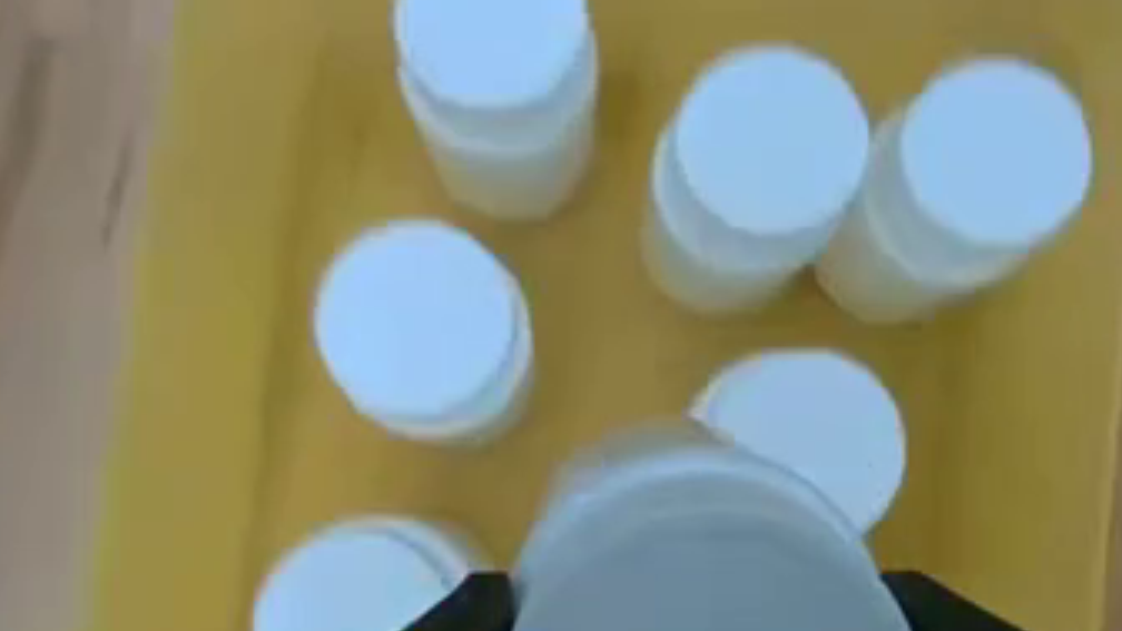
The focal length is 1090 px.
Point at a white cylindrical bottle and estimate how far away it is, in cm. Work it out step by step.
Pixel: (976, 188)
Edge pixels: (887, 121), (1014, 267)
Size in the image = √((1014 − 887)² + (267 − 121)²) = 194 px
Physical size ≈ 3.6 cm
Distance from the camera = focal length × physical size ÷ size in the image = 1090 × 3.6 ÷ 194 = 20.2 cm
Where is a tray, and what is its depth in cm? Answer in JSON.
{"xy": [248, 459], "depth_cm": 26.0}
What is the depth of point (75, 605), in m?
0.257
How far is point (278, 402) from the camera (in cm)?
26.1
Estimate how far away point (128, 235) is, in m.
0.264
